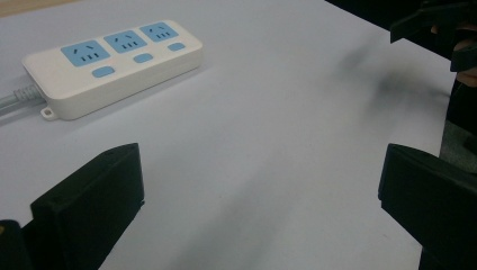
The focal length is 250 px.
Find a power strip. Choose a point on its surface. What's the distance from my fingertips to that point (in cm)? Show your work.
Where the fingertips would meet: at (259, 151), depth ≈ 11.4 cm
Power strip: at (113, 61), depth ≈ 24.1 cm
Ahead = object depth - fingertip depth = 24.1 - 11.4 = 12.7 cm
Right of the fingertips ≈ -13.4 cm
Down from the fingertips ≈ -8.1 cm
Distance = sqrt(ahead^2 + right^2 + down^2) = sqrt(12.7^2 + (-13.4)^2 + (-8.1)^2) = 20.2 cm
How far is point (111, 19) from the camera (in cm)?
33.4
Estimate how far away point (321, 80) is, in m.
0.346
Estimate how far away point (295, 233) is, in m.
0.203
